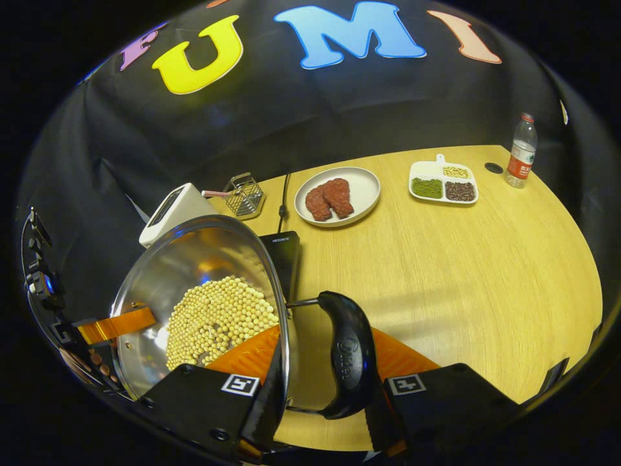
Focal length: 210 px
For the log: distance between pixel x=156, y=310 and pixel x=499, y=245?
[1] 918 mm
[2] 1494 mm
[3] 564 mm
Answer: 3
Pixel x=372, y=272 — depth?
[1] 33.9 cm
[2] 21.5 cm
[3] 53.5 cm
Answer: 1
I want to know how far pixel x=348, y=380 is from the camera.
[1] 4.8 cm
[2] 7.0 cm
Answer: 2
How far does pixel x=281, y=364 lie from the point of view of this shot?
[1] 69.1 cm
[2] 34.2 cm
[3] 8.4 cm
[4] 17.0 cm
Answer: 3
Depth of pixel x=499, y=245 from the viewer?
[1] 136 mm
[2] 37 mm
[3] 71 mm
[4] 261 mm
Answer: 4
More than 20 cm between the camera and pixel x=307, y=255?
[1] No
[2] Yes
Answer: 2
